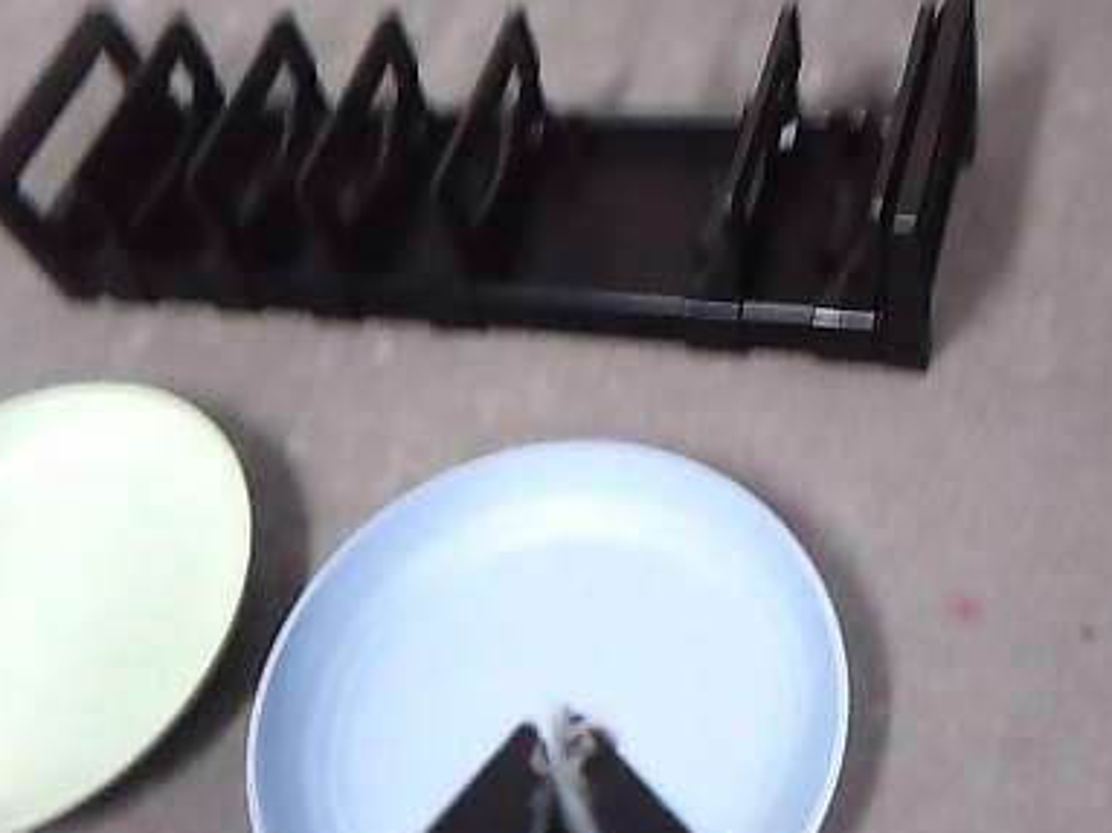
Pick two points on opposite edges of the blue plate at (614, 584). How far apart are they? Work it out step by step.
Actual size ≈ 20.0 cm
Edges: (256, 699), (844, 657)
Apparent size = √((844 - 256)² + (699 - 657)²) = 589 px
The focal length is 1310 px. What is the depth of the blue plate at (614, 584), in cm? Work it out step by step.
Depth = focal length × actual size / apparent size = 1310 × 20.0 / 589 = 44.5 cm
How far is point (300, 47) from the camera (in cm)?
58.9
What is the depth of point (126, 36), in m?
0.624
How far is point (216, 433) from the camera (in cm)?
51.8
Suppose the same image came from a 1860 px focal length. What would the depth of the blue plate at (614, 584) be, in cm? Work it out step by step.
Depth = focal length × actual size / apparent size = 1860 × 20.0 / 589 = 63.2 cm
